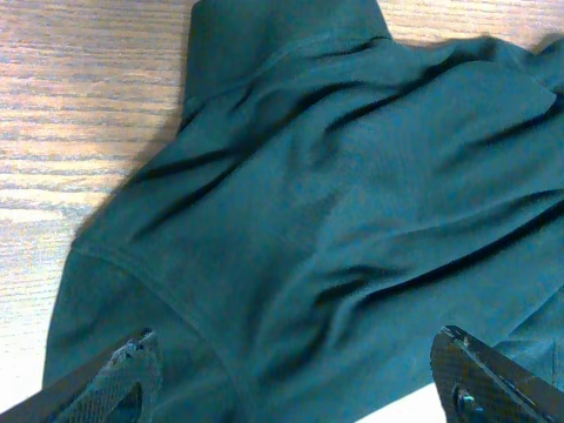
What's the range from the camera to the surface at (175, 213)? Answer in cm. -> 26.3 cm
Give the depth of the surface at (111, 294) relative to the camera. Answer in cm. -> 25.7 cm
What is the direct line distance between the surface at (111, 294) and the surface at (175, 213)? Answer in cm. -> 6.8 cm
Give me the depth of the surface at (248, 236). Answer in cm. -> 27.1 cm
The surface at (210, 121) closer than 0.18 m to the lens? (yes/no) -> No
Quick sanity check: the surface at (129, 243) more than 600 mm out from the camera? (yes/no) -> No
